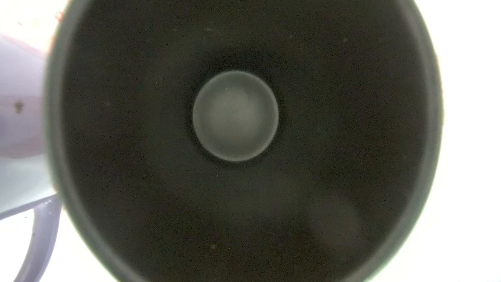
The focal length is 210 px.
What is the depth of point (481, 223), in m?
0.165
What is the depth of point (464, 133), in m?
0.164
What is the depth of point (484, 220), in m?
0.165
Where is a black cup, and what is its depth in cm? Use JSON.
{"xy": [274, 227], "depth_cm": 7.3}
